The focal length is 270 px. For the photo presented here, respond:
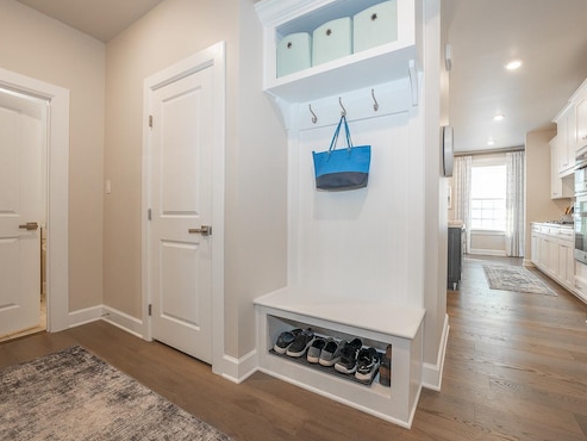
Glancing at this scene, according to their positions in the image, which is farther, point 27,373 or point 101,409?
point 27,373

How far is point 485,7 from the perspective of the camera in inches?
84.1

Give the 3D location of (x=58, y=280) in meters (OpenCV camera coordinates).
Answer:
(-1.98, 0.51, 2.56)

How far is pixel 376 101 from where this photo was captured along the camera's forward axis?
5.46 feet

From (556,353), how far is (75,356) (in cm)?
348

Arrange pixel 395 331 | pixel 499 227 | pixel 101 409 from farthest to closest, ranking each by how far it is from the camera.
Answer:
pixel 499 227 > pixel 101 409 > pixel 395 331

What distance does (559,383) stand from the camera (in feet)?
4.90

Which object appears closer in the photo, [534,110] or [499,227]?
[534,110]

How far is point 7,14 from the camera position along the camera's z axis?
233 cm

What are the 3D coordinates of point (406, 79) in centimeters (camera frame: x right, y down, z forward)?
(69, -85, 156)

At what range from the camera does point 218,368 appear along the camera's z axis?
179 centimetres

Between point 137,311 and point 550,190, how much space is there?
6.72 m

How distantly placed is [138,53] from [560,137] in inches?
234

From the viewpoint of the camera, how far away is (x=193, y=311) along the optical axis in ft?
6.52

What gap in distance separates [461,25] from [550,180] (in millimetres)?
4153

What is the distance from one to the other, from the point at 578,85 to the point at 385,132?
3795 millimetres

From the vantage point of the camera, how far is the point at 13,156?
2.44 metres

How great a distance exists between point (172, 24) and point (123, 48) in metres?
0.76

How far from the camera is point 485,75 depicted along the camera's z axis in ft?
10.5

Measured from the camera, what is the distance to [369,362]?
150 cm

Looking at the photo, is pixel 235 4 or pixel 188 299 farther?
pixel 188 299

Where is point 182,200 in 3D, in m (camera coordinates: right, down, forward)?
(-0.78, -0.15, 2.06)

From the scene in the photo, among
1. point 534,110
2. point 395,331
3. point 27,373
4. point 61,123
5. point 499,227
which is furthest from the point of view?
point 499,227
